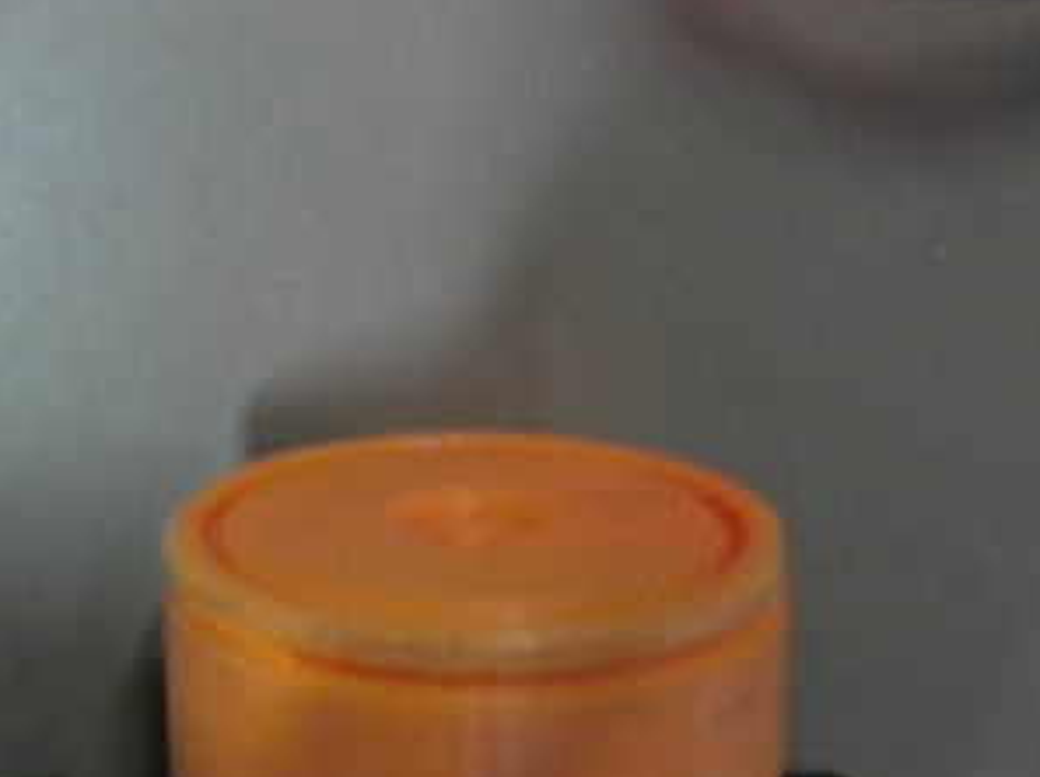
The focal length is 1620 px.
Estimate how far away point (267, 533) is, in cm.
11.8
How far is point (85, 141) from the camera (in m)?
0.138
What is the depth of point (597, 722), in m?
0.102
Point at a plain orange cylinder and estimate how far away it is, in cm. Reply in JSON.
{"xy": [477, 666], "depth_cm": 10.2}
